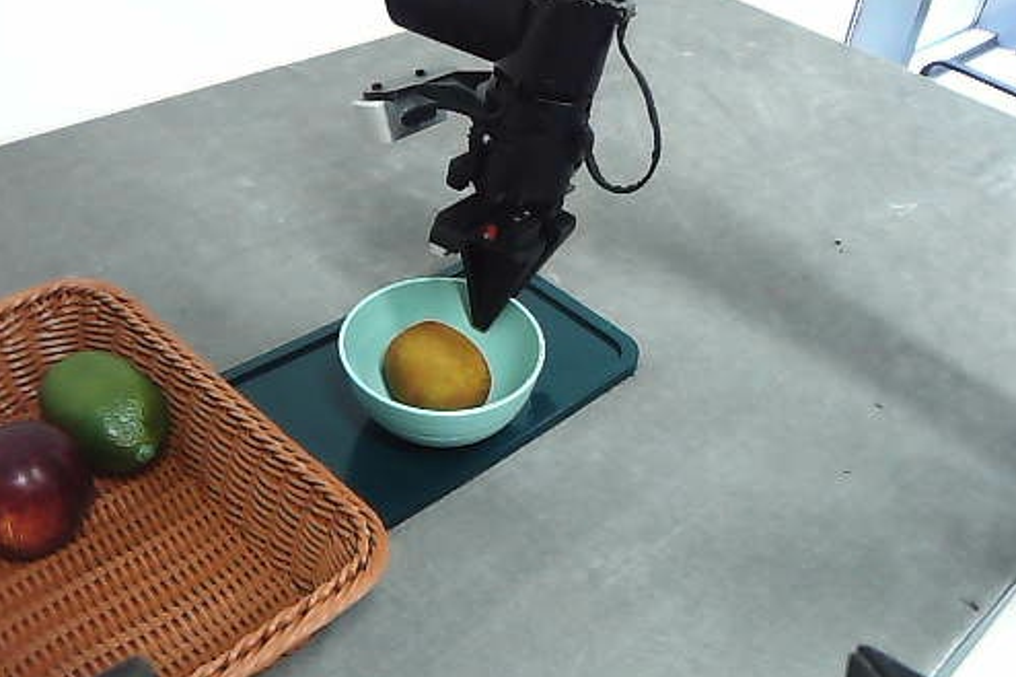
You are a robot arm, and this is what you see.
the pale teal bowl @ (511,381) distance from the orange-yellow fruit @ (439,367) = 0.052 m.
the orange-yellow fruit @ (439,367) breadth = 0.064 m.
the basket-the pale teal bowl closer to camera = The basket.
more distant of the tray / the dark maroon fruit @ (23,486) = The tray.
